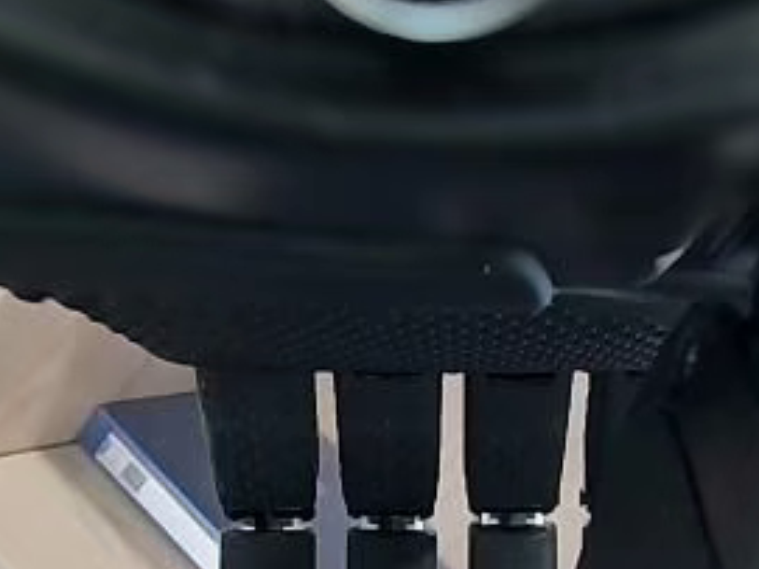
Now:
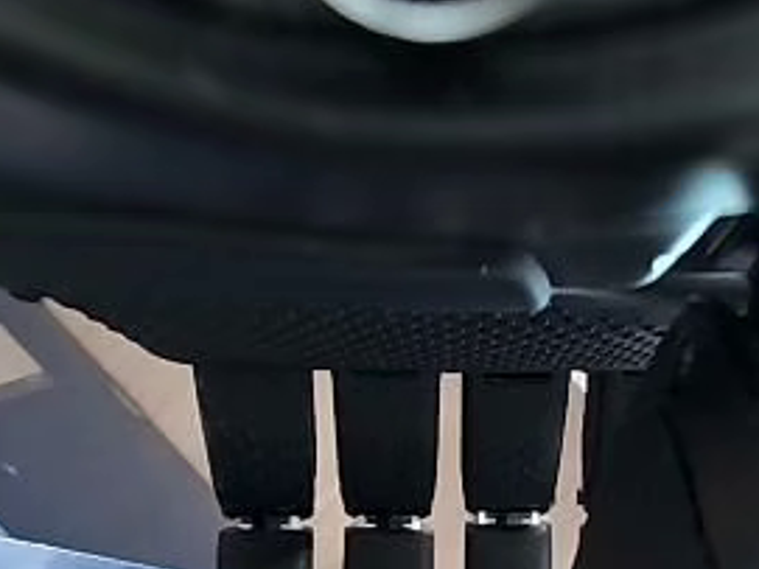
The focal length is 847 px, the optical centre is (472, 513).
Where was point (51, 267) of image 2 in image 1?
on the gripper
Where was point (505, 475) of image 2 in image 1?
on the gripper
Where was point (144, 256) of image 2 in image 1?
on the gripper
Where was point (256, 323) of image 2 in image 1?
on the gripper
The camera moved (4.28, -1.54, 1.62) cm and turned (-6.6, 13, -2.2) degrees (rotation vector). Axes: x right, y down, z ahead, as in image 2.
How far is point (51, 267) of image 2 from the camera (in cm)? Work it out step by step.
Same point in image 1: it moves with the camera, so can't triangulate
Depth ≈ 6.7 cm
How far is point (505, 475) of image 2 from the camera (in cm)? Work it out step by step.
Same point in image 1: it moves with the camera, so can't triangulate
Depth ≈ 14.4 cm
